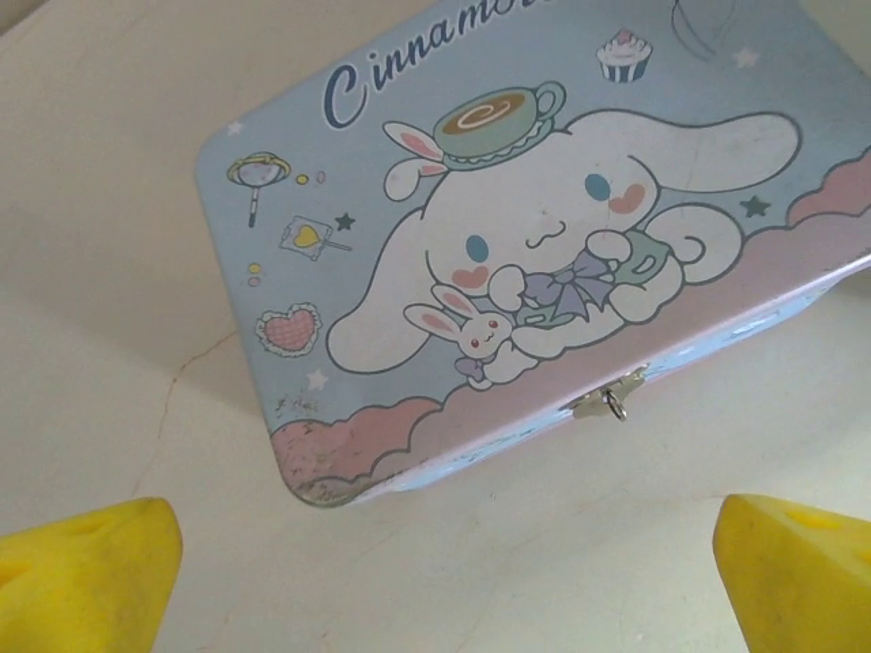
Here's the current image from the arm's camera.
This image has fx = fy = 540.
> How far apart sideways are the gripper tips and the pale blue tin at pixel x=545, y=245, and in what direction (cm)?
Right: 2.6 cm.
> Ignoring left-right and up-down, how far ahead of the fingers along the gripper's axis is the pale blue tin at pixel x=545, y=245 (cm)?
6.3 cm.
